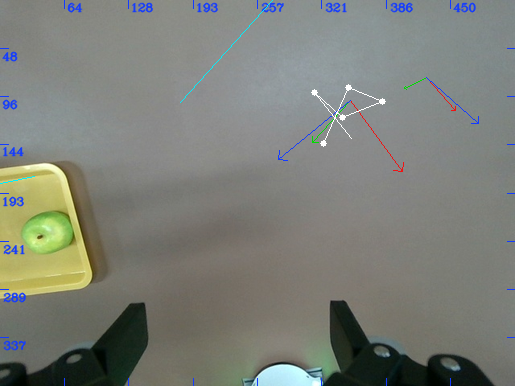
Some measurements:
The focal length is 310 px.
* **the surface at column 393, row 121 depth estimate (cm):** 58.2
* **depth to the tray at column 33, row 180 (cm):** 61.3
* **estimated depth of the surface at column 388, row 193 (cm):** 61.5
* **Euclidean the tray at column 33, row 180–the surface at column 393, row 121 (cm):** 71.1
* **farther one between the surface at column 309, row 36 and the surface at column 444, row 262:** surface at column 444, row 262
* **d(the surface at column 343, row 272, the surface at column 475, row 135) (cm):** 36.7
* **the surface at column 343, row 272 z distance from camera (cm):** 65.7
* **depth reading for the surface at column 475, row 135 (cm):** 58.6
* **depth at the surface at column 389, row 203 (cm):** 62.0
